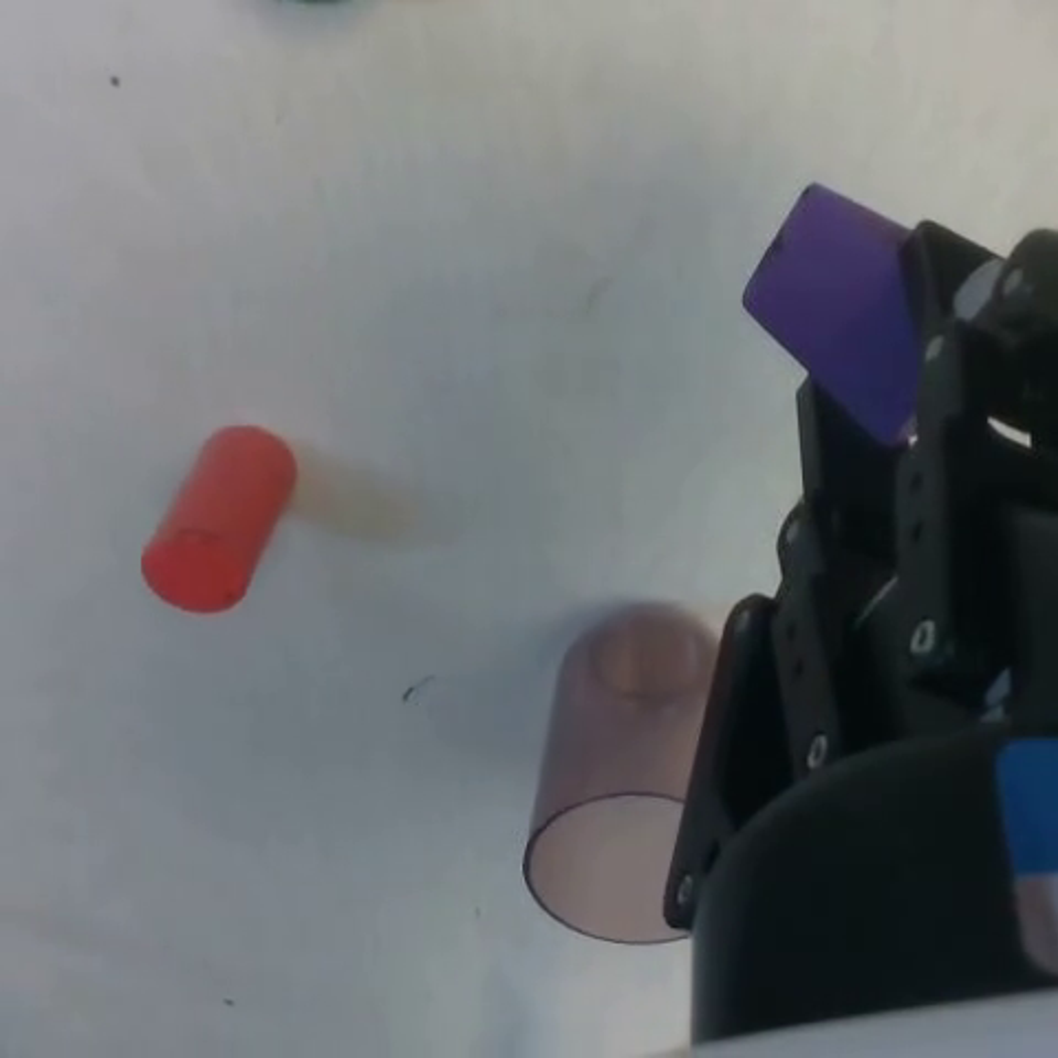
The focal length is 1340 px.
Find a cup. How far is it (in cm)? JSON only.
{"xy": [624, 776], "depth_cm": 38.5}
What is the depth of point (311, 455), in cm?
42.7
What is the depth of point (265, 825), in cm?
53.0
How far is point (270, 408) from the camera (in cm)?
41.6
